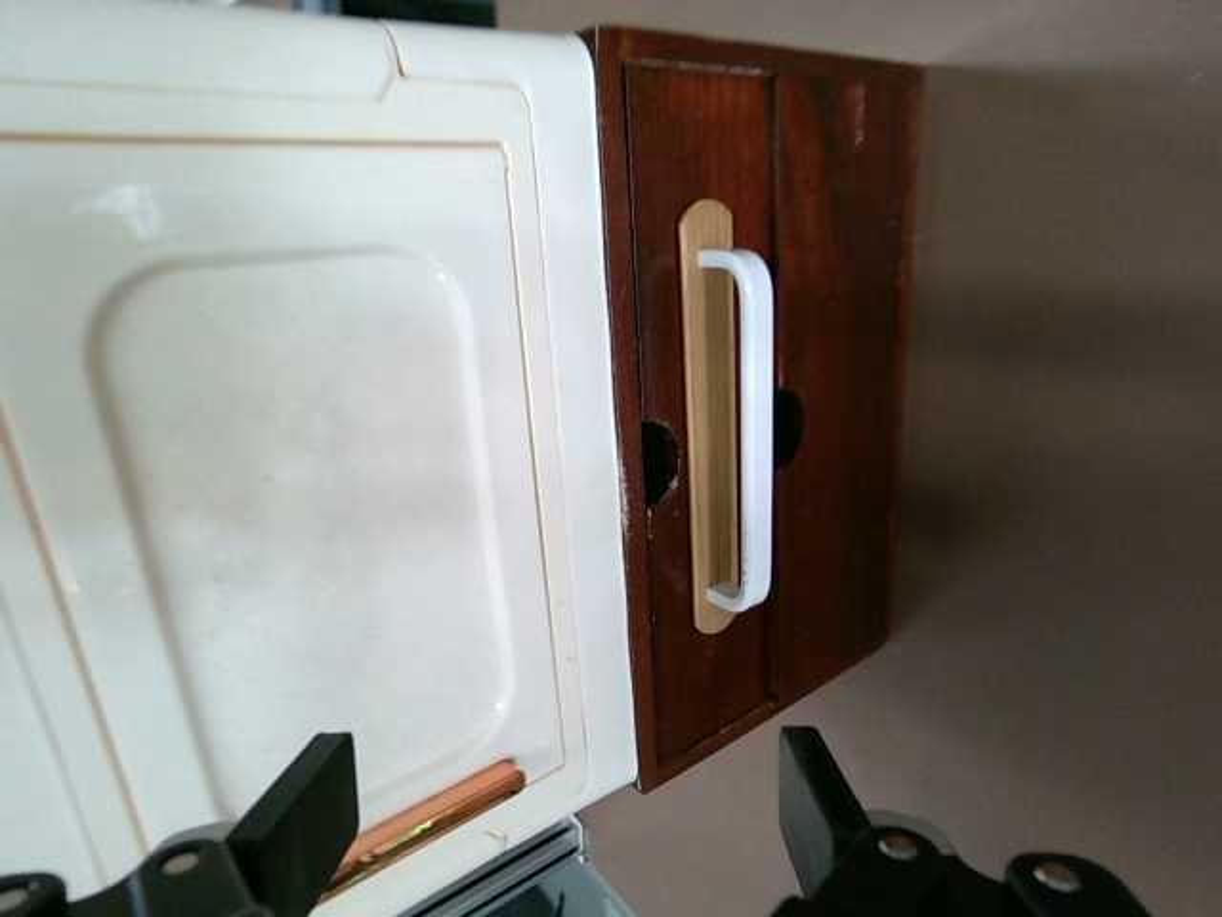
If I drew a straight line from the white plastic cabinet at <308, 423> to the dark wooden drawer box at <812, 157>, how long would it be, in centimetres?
Around 25 centimetres
